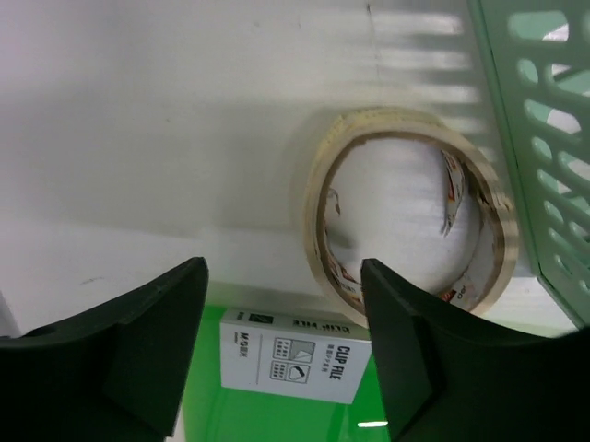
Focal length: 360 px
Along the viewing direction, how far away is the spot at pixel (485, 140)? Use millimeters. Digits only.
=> 133
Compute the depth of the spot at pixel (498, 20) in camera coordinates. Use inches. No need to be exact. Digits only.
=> 4
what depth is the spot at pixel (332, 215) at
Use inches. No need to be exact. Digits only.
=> 6
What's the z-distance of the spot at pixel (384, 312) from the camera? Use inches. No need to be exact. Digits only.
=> 4
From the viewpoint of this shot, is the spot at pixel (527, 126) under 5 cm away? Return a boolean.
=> false
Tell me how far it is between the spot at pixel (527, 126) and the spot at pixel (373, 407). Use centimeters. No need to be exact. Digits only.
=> 16
